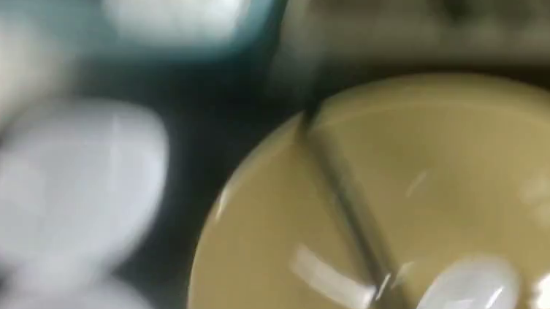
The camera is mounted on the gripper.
**From the camera, how far is the spot at pixel column 285, row 265?
(A) 8.8 centimetres
(B) 17.9 centimetres
(C) 73.9 centimetres
(D) 36.4 centimetres**
D

**Tell me the distance from the viewpoint to the spot at pixel column 510, row 74.
(A) 37.2 centimetres
(B) 18.3 centimetres**
A

**Please give distance of the spot at pixel column 80, row 109 from the spot at pixel column 494, row 209.
(A) 33.0 centimetres
(B) 62.5 centimetres**
A

**How much distance separates the camera from the spot at pixel column 494, row 209?
(A) 88.4 centimetres
(B) 56.2 centimetres
(C) 139.0 centimetres
(D) 35.7 centimetres**
D

**Would the spot at pixel column 313, row 285 be more than 81 centimetres from the camera in this shot?
(A) No
(B) Yes**
A

**distance from camera to the spot at pixel column 80, row 109?
(A) 53.4 centimetres
(B) 36.3 centimetres**
A

**Estimate the camera's range to the spot at pixel column 69, row 158.
(A) 230.3 centimetres
(B) 50.5 centimetres
(C) 107.8 centimetres
(D) 23.6 centimetres**
B

**How far from the camera would you say the spot at pixel column 442, row 180 is?
(A) 79.6 centimetres
(B) 36.2 centimetres**
B

